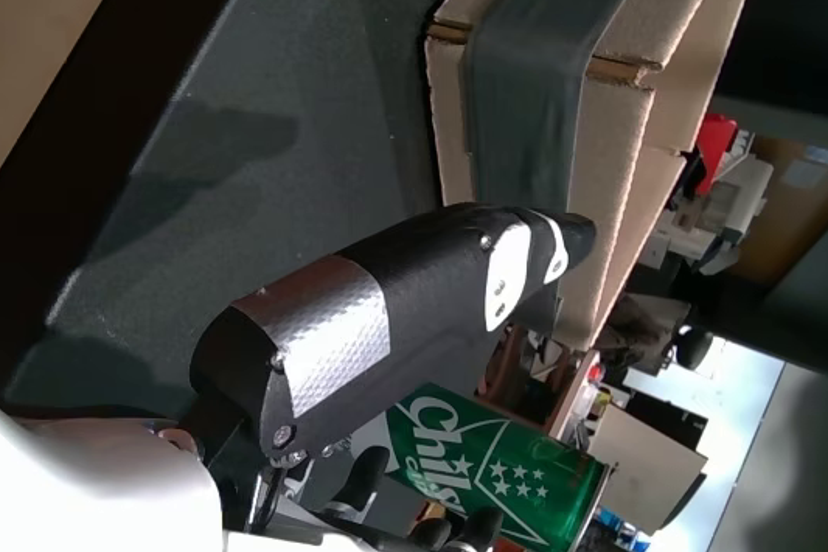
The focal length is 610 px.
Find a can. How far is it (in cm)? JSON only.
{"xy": [490, 471], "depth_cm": 26.7}
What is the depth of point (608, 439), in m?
1.952
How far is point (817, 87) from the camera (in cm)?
265.0
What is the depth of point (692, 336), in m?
3.393
